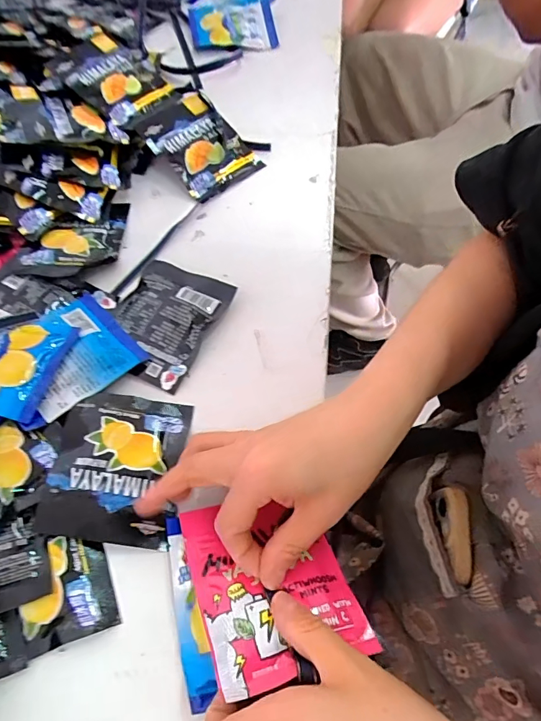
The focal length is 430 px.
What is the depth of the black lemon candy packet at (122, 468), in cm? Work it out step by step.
Opposite edges: (129, 395), (97, 542)
Actual span: about 10.4 cm
Apparent span = sqrt((129 - 97)^2 + (542 - 395)^2) = 150 px
Distance = focal length * actual span / apparent span = 430 * 10.4 / 150 = 29.8 cm
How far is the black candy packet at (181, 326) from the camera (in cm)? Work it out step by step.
Opposite edges: (200, 274), (137, 376)
Actual span: about 9.9 cm
Apparent span = sqrt((200 - 137)^2 + (376 - 274)^2) = 120 px
Distance = focal length * actual span / apparent span = 430 * 9.9 / 120 = 35.5 cm
